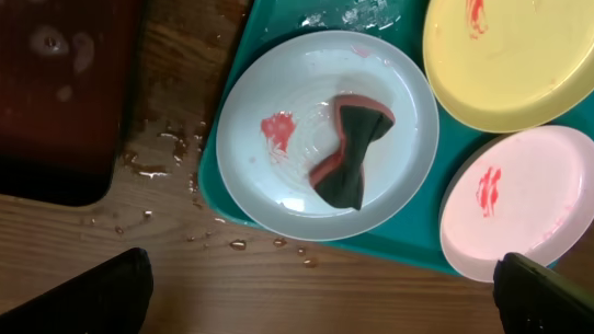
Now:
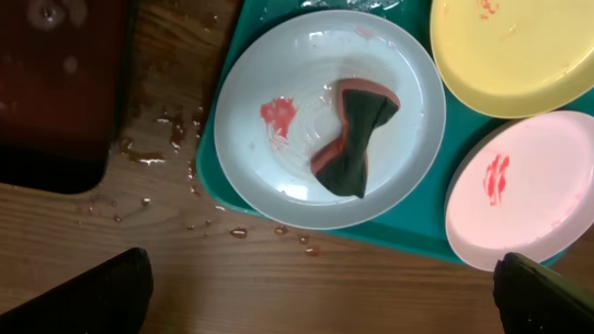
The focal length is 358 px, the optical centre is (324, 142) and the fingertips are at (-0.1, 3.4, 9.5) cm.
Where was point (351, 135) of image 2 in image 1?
[349, 149]
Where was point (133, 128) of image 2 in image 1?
[137, 142]
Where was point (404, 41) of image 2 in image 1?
[399, 59]
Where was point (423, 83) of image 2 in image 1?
[417, 99]
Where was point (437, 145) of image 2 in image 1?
[431, 158]
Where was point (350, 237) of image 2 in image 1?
[347, 248]
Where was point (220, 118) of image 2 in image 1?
[222, 133]
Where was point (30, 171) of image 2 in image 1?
[35, 184]
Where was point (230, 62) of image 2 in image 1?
[233, 80]
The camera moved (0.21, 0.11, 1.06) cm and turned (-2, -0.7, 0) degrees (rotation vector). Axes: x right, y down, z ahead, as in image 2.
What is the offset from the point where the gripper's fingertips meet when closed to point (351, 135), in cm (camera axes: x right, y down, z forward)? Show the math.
Match in image 1: (349, 149)
Lens distortion: small
Without the rotation = (349, 149) rotated by (2, 0.7, 0) degrees = (353, 137)
Parallax in x = 353 − 351 = 2 px, too small to triangulate
Depth by eye ≈ 27.9 cm
Right of the camera = (x − centre x) × depth / focal length = (351 − 324) × 27.9 / 358 = 2.1 cm
Down from the camera = (y − centre y) × depth / focal length = (135 − 142) × 27.9 / 358 = -0.5 cm
From the fingertips = (right, down, depth) − fingertips = (2.1, -0.5, 27.9) − (-0.1, 3.4, 9.5) = (2.2, -3.9, 18.4) cm
Between the fingers? no
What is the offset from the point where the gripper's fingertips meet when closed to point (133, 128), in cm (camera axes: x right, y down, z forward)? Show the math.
Match in image 1: (137, 142)
Lens distortion: small
Without the rotation = (137, 142) rotated by (2, 0.7, 0) degrees = (142, 130)
Parallax in x = 142 − 133 = 9 px, too small to triangulate
Depth by eye ≈ 27.6 cm
Right of the camera ≈ -14.9 cm
Down from the camera ≈ -1.1 cm
From the fingertips = (right, down, depth) − fingertips = (-14.9, -1.1, 27.6) − (-0.1, 3.4, 9.5) = (-14.8, -4.5, 18.1) cm
Between the fingers? no
